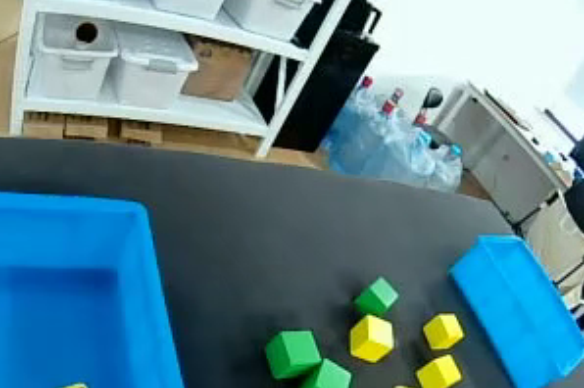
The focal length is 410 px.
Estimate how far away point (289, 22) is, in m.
1.428
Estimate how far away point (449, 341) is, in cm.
41.2
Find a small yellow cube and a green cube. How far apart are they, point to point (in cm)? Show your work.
Small yellow cube: pixel (443, 332), depth ≈ 40.8 cm
Green cube: pixel (291, 351), depth ≈ 31.2 cm
Difference in the image plane ≈ 18.6 cm
Depth difference = 40.8 - 31.2 = 9.6 cm
Distance = √(difference in the image plane² + depth difference²) = √(18.6² + 9.6²) = 20.9 cm
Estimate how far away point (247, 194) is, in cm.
46.5
